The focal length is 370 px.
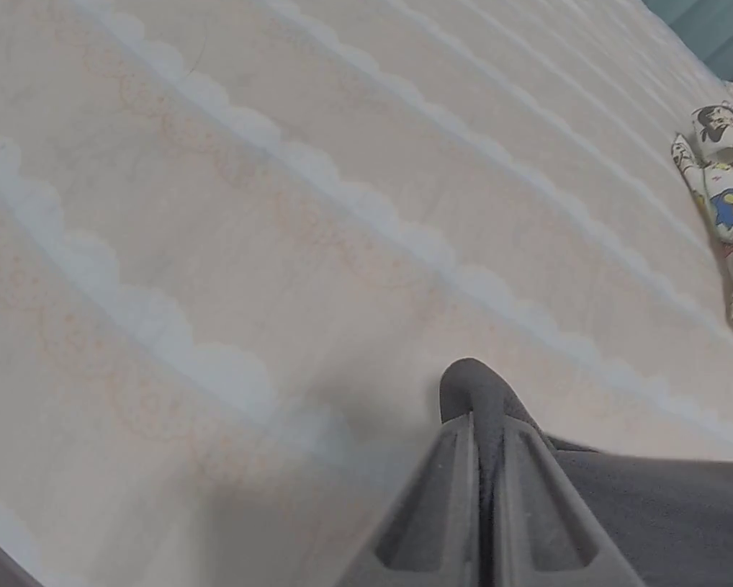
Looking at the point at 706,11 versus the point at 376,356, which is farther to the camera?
the point at 706,11

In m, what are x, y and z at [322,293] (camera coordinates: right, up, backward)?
(-0.015, 0.000, -0.128)

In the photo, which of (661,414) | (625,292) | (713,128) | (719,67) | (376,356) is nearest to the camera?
(376,356)

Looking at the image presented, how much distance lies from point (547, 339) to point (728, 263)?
238 millimetres

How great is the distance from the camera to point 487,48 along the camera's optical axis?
0.218 metres

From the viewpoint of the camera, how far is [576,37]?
296 millimetres

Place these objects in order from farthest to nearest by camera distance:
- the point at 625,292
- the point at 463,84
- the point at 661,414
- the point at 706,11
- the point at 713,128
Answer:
the point at 706,11 → the point at 713,128 → the point at 463,84 → the point at 625,292 → the point at 661,414

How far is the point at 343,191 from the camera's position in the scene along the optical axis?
144 mm

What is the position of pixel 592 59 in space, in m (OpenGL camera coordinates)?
(0.222, 0.242, -0.286)

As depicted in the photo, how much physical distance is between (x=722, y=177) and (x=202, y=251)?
1.260 ft

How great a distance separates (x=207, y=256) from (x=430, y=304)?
3.05 inches

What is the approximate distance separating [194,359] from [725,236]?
363 millimetres

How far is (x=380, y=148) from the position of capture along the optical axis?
0.157m

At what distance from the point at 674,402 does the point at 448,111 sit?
20.2 centimetres

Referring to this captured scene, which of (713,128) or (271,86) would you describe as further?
(713,128)

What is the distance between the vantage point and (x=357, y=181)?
14.7cm

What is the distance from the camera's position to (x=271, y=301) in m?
0.122

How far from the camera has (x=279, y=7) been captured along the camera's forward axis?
170 mm

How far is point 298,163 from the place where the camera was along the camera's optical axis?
142 mm

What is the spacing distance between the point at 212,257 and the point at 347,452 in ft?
0.237

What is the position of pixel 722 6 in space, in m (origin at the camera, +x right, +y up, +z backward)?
(1.184, 1.005, -0.652)

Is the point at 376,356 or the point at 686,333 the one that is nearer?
the point at 376,356

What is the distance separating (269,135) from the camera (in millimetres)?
143
